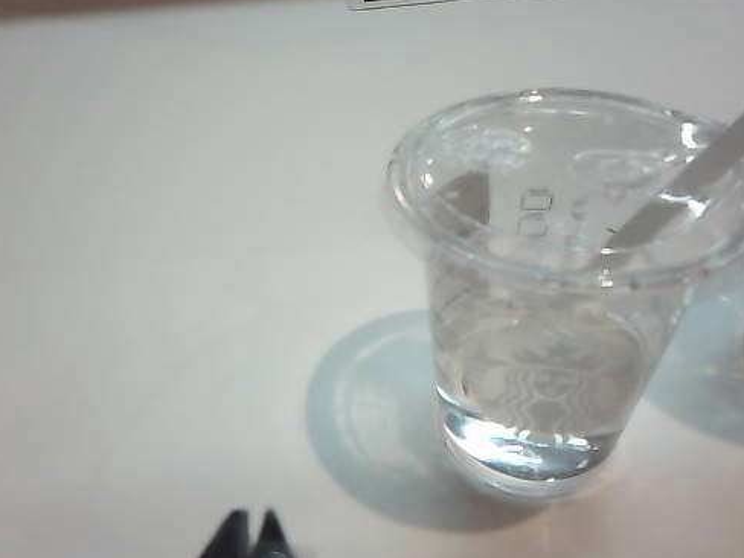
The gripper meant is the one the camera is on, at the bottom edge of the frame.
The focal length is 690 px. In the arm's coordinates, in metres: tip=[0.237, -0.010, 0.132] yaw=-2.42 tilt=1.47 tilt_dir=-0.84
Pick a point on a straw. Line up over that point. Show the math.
Straw: at (720, 160)
Where the gripper would land: below the image
Gap right in the image ≈ 0.104 m
Gap up in the image ≈ 0.094 m
Image right, in the arm's axes = (cos(yaw), sin(yaw)) = (cos(-2.42), sin(-2.42)) = (-0.751, -0.661)
Image up, in the arm's axes = (-sin(yaw), cos(yaw)) = (0.661, -0.751)
Move = gap right * image right + gap up * image up = 0.104 * (-0.751, -0.661) + 0.094 * (0.661, -0.751) = (-0.016, -0.139) m
Goal = tip + move = (0.237, -0.010) + (-0.016, -0.139) = (0.221, -0.149) m
Distance to move = sqrt((-0.016)^2 + (-0.139)^2) = 0.140 m
Already lined up (within 0.02 m)? 0.140 >= 0.02, so no
